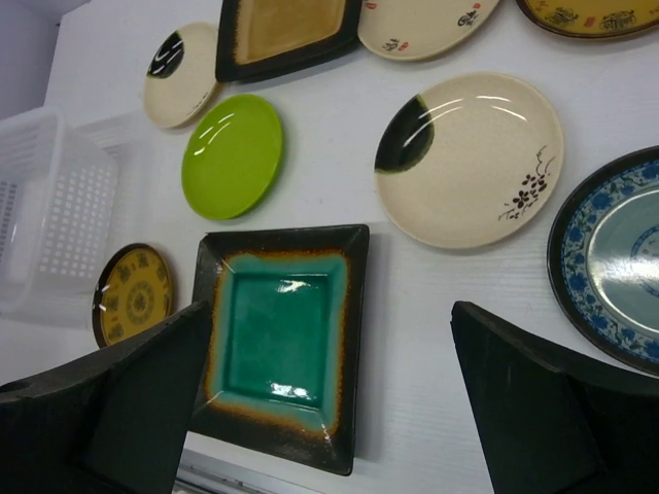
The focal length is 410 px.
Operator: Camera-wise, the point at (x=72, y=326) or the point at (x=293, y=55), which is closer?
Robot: It's the point at (x=293, y=55).
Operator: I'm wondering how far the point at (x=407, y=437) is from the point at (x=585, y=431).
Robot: Around 27.9cm, point to point.
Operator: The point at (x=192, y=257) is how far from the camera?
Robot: Roughly 48.5cm from the viewpoint.
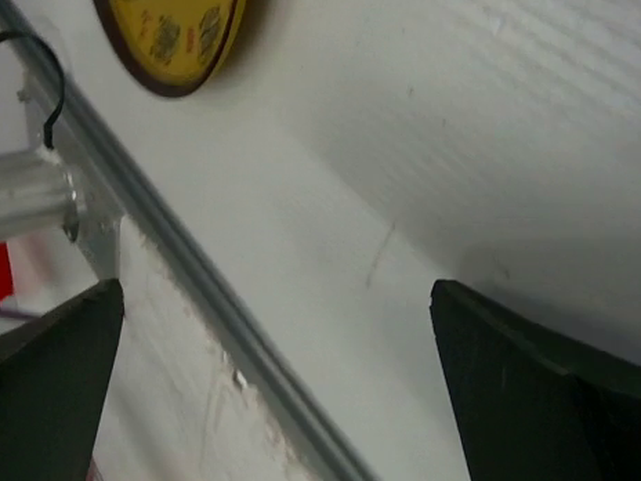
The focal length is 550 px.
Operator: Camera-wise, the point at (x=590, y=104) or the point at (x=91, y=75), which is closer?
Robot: It's the point at (x=590, y=104).
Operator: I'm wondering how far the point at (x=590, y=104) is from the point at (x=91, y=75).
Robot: Around 31.7cm, point to point.
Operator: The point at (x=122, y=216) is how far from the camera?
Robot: Roughly 34.8cm from the viewpoint.
